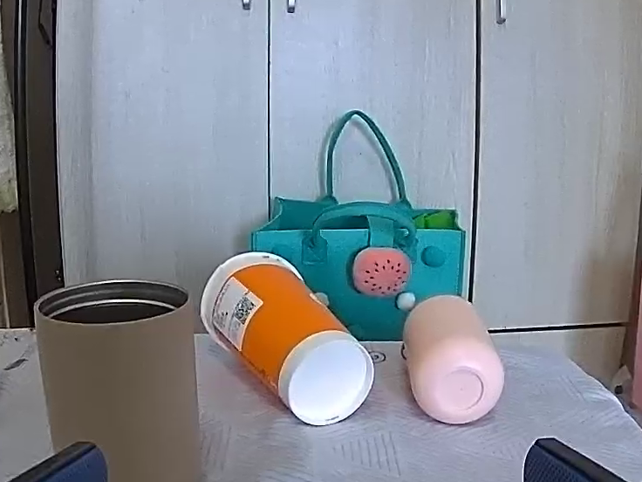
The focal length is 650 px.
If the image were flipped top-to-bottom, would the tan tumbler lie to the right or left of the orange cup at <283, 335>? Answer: Left.
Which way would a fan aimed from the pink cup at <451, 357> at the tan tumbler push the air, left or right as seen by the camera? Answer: Left.
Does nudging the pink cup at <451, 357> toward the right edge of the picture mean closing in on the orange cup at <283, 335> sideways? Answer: No.
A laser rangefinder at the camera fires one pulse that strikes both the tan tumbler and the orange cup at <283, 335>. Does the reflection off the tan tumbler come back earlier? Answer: Yes.
